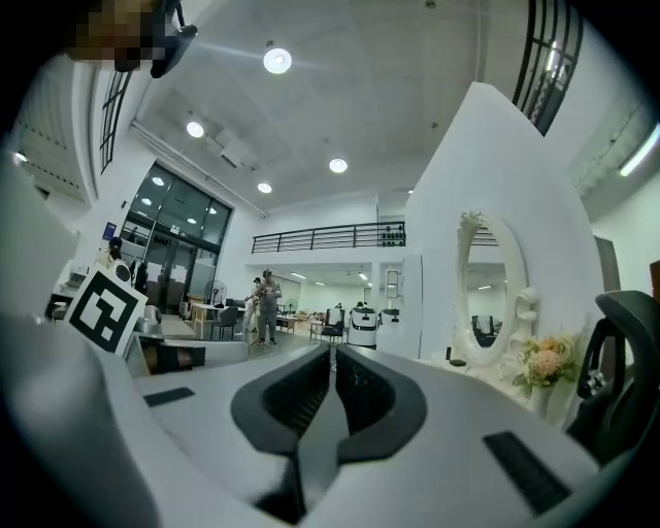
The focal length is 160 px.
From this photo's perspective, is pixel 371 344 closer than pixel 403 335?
No

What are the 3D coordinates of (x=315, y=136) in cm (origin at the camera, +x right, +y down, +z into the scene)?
(-51.5, -393.5, 393.3)

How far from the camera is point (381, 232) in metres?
4.729

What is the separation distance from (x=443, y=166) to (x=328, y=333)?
3778 mm

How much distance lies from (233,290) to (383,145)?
739.5 centimetres

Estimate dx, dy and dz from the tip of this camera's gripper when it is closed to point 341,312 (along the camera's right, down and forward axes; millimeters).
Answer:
(262, 1158, 3888)

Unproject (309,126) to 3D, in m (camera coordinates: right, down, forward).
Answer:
(-0.645, -4.085, 3.642)

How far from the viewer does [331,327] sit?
3.764 metres

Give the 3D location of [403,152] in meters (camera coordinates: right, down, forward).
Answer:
(2.246, -3.597, 4.028)

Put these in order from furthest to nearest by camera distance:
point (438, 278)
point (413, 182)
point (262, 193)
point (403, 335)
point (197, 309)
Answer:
point (262, 193) → point (413, 182) → point (197, 309) → point (403, 335) → point (438, 278)

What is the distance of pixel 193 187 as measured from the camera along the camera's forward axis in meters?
4.394

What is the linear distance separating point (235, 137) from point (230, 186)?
7.028 ft

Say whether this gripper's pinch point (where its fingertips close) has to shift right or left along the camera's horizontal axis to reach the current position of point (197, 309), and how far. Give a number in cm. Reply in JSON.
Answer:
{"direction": "left", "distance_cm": 321.4}

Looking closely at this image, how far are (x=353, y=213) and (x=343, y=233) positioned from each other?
2.800 feet

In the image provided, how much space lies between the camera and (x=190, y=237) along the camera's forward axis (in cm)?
440.0

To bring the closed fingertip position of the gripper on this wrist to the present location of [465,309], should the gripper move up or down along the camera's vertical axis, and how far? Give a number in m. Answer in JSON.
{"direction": "down", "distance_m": 0.194}

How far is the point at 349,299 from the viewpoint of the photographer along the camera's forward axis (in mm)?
5985

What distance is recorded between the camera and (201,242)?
15.670 ft

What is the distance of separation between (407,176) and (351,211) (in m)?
2.380

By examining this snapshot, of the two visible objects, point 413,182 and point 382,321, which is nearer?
point 382,321

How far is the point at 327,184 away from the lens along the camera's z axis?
5.494 m

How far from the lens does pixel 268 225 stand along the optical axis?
660.8cm

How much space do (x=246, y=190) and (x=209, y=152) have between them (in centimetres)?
219.6

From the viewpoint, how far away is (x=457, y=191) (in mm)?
846

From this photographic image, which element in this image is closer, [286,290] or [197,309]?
[197,309]

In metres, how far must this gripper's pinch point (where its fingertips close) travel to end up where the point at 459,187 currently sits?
1.240

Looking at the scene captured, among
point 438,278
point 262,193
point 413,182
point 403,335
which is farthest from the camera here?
point 262,193
